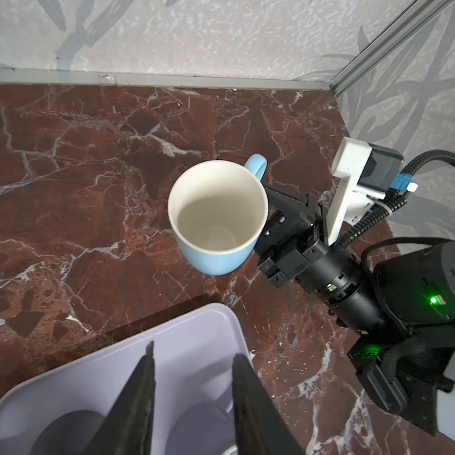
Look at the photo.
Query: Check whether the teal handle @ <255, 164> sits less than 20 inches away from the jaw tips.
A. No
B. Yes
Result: B.
